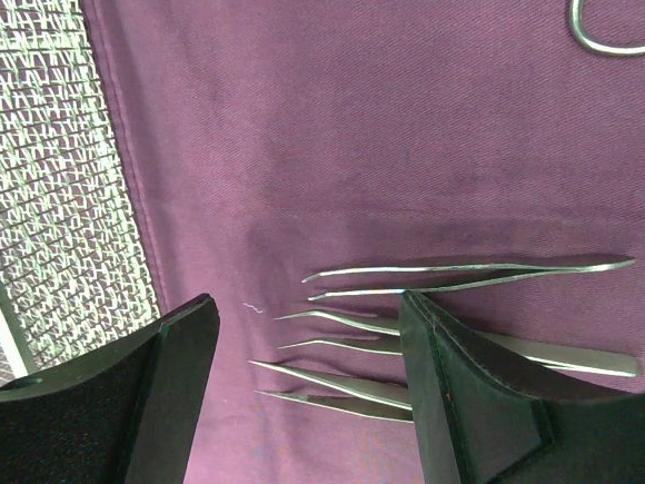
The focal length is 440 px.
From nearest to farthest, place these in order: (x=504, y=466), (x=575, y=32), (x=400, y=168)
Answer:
(x=504, y=466) → (x=575, y=32) → (x=400, y=168)

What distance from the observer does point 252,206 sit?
0.516 feet

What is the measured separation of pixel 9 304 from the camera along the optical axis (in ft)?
0.408

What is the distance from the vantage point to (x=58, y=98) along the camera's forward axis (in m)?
0.139

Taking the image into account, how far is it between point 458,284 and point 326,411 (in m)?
0.087

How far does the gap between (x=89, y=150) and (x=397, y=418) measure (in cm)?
15.2

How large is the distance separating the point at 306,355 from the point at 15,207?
11.3 cm

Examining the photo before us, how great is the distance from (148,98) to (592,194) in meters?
0.145

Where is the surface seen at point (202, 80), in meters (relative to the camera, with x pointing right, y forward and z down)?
(-0.039, 0.144, -0.053)

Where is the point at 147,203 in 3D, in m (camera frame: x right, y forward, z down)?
(-0.071, 0.176, -0.016)

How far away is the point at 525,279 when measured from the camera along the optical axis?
0.441 ft

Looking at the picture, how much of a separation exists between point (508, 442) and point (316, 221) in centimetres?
10.1

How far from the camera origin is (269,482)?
225 millimetres

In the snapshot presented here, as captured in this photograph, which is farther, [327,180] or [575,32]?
[327,180]

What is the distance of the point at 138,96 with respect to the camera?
0.156 m

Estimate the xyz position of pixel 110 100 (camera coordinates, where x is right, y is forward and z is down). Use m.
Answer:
(-0.079, 0.162, -0.052)

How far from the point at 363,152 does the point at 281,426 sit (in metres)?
0.135

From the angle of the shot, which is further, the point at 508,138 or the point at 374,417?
the point at 374,417

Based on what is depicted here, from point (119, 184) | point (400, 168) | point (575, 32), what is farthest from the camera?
point (119, 184)

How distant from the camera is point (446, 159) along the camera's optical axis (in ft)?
0.421

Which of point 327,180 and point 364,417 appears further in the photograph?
point 364,417

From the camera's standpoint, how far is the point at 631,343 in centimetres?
13.0

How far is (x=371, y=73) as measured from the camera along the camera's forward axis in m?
0.126
